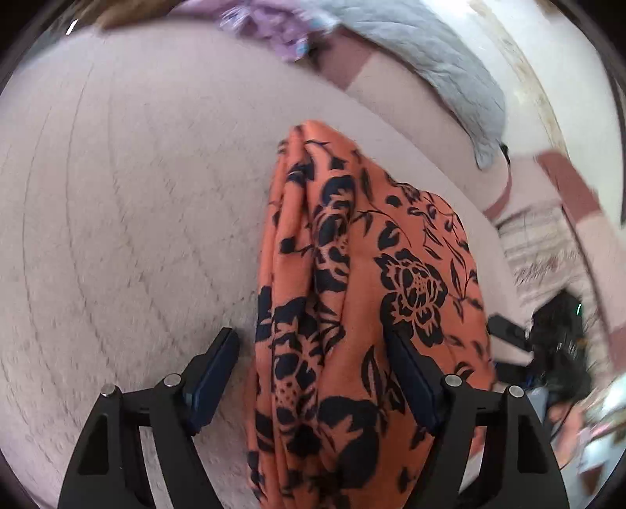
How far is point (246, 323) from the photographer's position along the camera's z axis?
122mm

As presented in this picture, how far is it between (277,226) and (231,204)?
45mm

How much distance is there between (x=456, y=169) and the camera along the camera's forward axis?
532mm

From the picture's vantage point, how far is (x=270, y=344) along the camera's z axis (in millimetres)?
101

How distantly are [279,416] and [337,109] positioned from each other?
0.395 meters

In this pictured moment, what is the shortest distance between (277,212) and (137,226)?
82 millimetres

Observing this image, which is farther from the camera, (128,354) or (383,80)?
(383,80)

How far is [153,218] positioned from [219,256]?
0.152ft

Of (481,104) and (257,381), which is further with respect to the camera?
(481,104)

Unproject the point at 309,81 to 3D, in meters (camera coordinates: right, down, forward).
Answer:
(-0.003, -0.325, 0.335)

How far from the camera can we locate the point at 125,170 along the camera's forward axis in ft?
0.368

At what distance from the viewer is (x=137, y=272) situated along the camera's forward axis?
99 mm

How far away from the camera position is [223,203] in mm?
145

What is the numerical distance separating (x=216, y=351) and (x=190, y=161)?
13.0 cm

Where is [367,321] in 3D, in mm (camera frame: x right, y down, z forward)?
(25, 25, 105)

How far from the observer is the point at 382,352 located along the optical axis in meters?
0.104

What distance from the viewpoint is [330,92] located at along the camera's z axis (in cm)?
35.4

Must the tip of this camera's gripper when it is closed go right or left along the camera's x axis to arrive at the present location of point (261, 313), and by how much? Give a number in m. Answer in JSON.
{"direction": "left", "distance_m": 0.024}

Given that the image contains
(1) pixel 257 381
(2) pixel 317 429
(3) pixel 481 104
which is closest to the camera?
(2) pixel 317 429

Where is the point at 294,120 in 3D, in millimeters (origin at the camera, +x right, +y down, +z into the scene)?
(-20, -165, 238)

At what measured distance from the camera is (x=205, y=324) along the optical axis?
4.30 inches

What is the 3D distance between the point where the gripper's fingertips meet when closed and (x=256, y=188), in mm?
106

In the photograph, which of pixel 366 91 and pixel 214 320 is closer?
pixel 214 320

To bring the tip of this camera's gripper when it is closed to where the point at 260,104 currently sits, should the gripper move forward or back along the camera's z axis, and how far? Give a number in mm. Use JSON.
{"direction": "forward", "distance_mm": 89}

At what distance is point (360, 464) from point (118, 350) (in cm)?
11.2

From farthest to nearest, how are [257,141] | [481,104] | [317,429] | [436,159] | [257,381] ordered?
[436,159], [481,104], [257,141], [257,381], [317,429]

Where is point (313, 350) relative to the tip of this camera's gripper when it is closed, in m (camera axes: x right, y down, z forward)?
(0.001, 0.001, -0.033)
